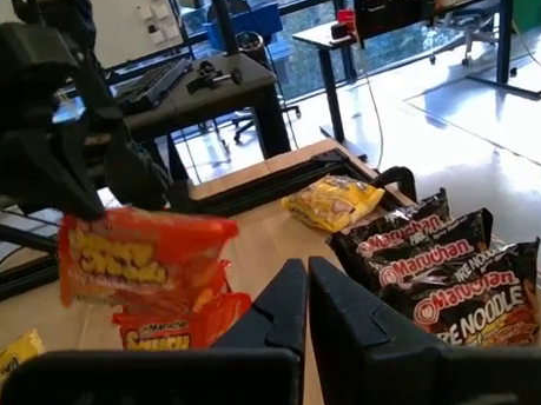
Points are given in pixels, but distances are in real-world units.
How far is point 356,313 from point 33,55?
0.950 ft

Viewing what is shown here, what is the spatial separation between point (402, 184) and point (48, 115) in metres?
0.525

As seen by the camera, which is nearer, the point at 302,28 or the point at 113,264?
the point at 113,264

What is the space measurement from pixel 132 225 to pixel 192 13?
3242 millimetres

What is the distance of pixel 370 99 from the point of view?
3.567 m

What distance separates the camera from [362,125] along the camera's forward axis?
3.140 m

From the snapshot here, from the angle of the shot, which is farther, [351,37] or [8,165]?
[351,37]

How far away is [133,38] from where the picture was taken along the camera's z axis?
2961mm

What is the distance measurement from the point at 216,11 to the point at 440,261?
122.5cm

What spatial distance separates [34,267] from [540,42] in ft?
14.906

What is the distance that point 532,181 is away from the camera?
1968 mm

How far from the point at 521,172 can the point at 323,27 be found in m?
1.593

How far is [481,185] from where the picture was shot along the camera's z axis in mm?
2066

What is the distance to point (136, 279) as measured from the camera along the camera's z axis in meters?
0.311

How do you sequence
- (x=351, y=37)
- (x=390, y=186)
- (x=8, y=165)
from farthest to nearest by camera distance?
(x=351, y=37), (x=390, y=186), (x=8, y=165)

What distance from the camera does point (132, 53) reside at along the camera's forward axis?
3.010m

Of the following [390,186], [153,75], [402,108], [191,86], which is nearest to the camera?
[390,186]

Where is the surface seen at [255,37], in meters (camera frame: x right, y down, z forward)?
(-0.065, -0.696, 1.607)

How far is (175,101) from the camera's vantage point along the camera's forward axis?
38.15 inches

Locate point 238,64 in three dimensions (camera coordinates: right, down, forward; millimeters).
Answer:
(-96, -417, 1152)

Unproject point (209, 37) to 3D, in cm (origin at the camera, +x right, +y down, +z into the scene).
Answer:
(-51.0, -137.6, 317.4)

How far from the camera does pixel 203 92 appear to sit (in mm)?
980
